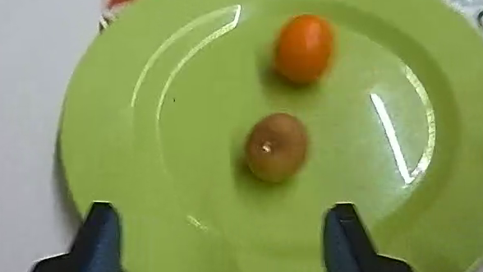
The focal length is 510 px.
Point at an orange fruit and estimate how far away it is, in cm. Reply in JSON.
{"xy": [303, 48], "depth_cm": 23.7}
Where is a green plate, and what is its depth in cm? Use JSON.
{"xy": [461, 186], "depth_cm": 19.4}
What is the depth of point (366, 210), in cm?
20.0
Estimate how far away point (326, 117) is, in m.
0.235
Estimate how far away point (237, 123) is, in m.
0.235
